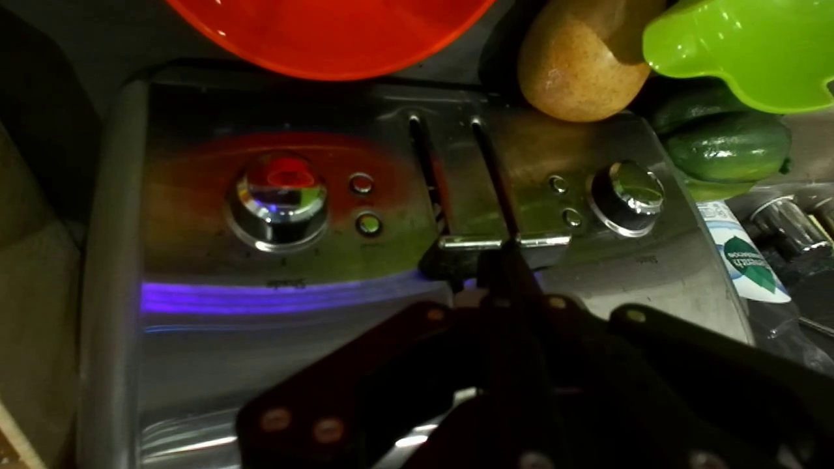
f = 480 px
So how far away from us is the tan squash in this picture, in mm? Just the number.
Answer:
216
Tell me how wide the round knob seen at (627, 189) is. (in mm) Just the number.
Answer:
33
Let me know the depth of the round knob seen at (627, 189). (in mm) Just the number.
Answer:
222
Tell me the distance from the camera to the green bowl seen at (757, 43). (in mm) Just the number.
Answer:
223
